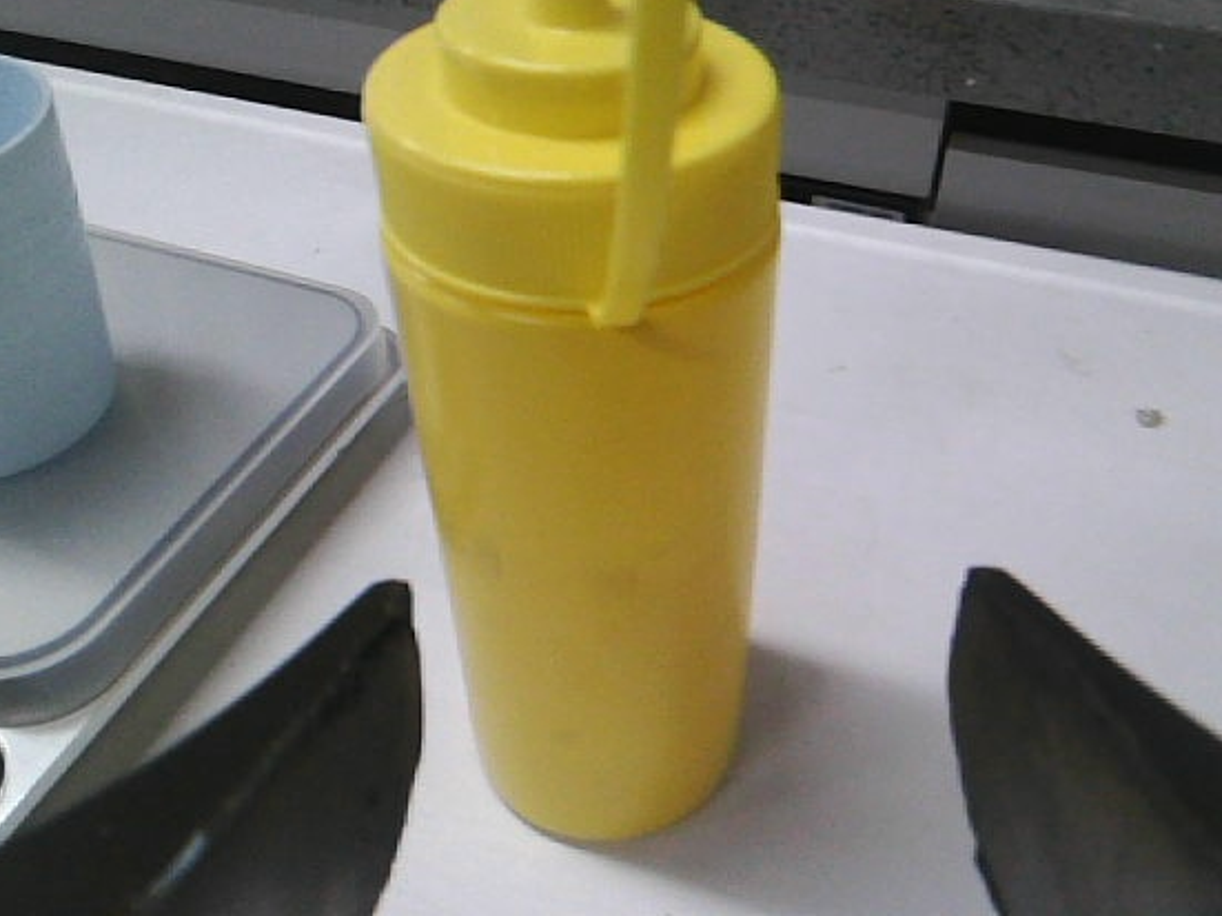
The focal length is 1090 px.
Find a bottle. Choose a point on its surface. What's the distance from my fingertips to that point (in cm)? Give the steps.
Where the fingertips would meet: at (713, 658), depth ≈ 11.7 cm
Bottle: at (577, 409), depth ≈ 15.9 cm
Ahead = object depth - fingertip depth = 15.9 - 11.7 = 4.2 cm
Right of the fingertips ≈ -1.9 cm
Down from the fingertips ≈ -2.5 cm
Distance = sqrt(ahead^2 + right^2 + down^2) = sqrt(4.2^2 + (-1.9)^2 + (-2.5)^2) = 5.2 cm
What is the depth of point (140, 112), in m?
0.489
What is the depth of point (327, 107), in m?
0.501
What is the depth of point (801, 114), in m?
0.435
